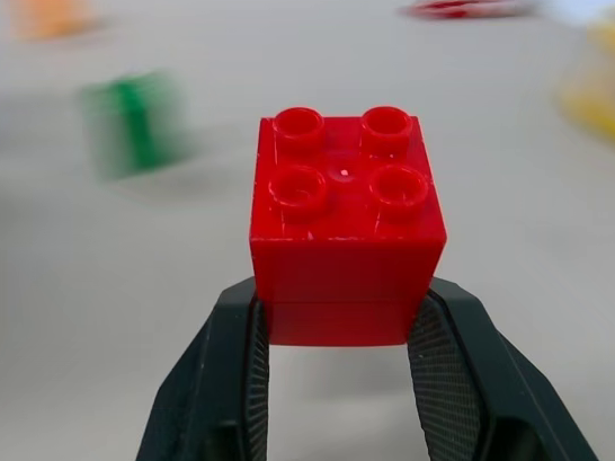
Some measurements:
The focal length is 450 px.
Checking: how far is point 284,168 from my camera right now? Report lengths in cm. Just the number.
7.5
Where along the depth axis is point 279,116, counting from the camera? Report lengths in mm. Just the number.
83
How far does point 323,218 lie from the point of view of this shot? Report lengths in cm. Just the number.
7.4
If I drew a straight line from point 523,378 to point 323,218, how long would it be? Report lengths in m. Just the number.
0.038
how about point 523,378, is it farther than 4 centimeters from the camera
Yes.
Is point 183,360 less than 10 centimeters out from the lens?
Yes.
